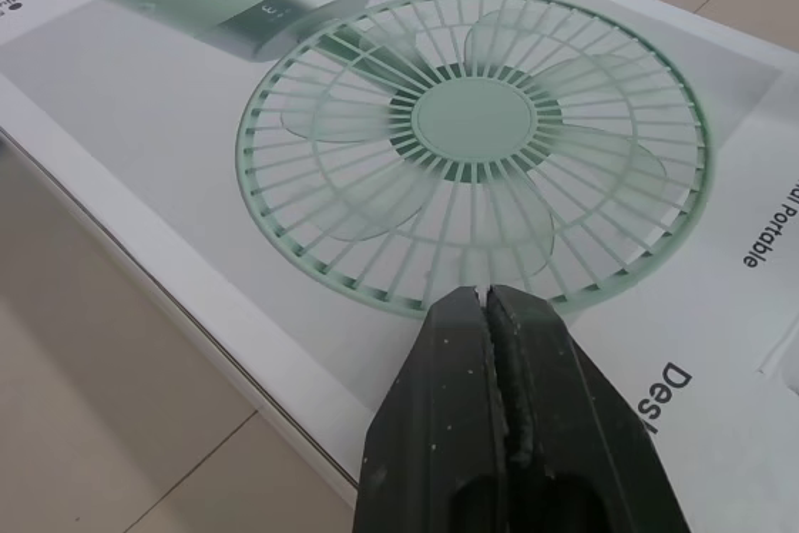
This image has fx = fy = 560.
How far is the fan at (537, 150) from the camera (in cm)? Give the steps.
Real size: about 10.8 cm
Edges: (238, 162), (705, 144)
Size in pixels = sqrt((705 - 238)^2 + (162 - 144)^2) = 467 px
Depth = focal length * real size / size in pixels = 560 * 10.8 / 467 = 13.0 cm
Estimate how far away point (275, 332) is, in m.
0.10
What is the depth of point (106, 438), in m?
0.18
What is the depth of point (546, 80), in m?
0.14
